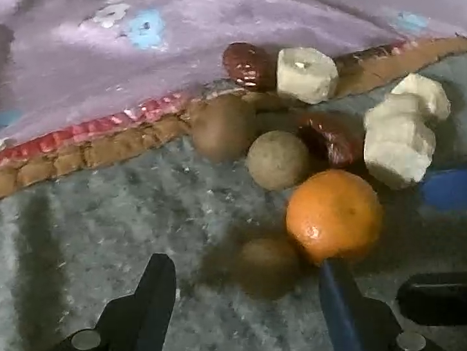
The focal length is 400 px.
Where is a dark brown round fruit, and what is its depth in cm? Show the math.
Position in the image: (223, 131)
Endpoints: (191, 132), (255, 124)
Size in the image = √((255 - 191)² + (132 - 124)²) = 64 px
Real size ≈ 2.4 cm
Depth = focal length × real size / size in the image = 400 × 2.4 / 64 = 15.0 cm
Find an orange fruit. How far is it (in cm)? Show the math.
Position in the image: (334, 212)
Endpoints: (305, 181), (367, 253)
Size in the image = √((367 - 305)² + (253 - 181)²) = 95 px
Real size ≈ 3.1 cm
Depth = focal length × real size / size in the image = 400 × 3.1 / 95 = 13.1 cm
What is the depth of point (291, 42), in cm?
19.1
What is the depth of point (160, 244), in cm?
13.9
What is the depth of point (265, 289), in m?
0.12
